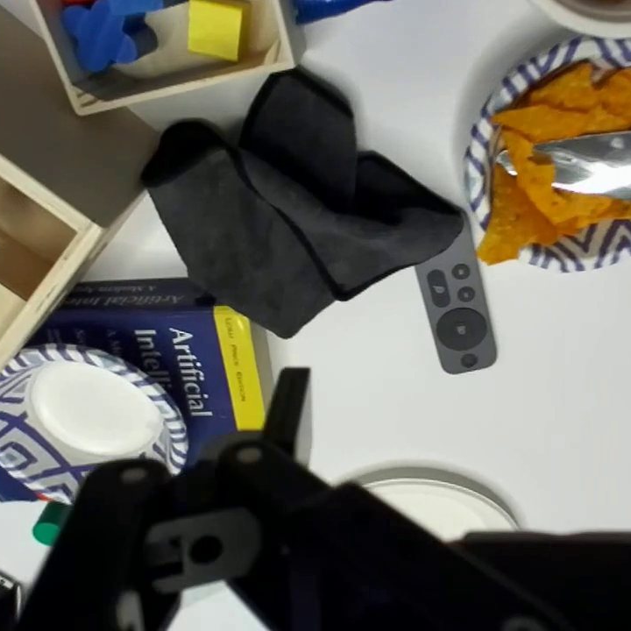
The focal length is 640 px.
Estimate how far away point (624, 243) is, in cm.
43.3
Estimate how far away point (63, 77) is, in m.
0.360
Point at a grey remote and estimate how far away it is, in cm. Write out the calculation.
Position in the image: (450, 281)
Edge pixels: (425, 303), (483, 291)
Size in pixels = √((483 − 425)² + (303 − 291)²) = 59 px
Real size ≈ 4.5 cm
Depth = focal length × real size / size in pixels = 640 × 4.5 / 59 = 48.8 cm
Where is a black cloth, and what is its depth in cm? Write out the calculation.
Position in the image: (298, 217)
Edge pixels: (183, 259), (371, 152)
Size in pixels = √((371 − 183)² + (259 − 152)²) = 216 px
Real size ≈ 14.3 cm
Depth = focal length × real size / size in pixels = 640 × 14.3 / 216 = 42.4 cm
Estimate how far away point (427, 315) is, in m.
0.497
